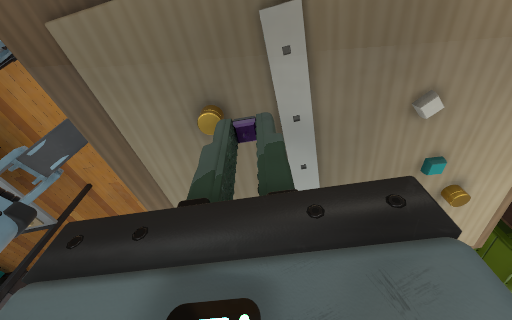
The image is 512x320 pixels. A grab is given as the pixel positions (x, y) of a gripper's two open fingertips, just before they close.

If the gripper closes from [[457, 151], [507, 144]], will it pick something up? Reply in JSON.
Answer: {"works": false, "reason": "misses"}

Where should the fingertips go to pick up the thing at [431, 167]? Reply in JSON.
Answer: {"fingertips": [[413, 166], [451, 161]]}

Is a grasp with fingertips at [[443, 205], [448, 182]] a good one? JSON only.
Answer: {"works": true}

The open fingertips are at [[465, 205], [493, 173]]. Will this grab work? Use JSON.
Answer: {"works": false, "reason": "misses"}

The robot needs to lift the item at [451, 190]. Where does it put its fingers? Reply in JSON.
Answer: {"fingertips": [[434, 202], [471, 182]]}

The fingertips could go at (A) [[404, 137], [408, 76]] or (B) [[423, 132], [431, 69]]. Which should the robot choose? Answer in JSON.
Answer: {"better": "B", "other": "slips"}

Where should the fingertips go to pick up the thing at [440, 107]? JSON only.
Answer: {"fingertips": [[404, 118], [448, 89]]}

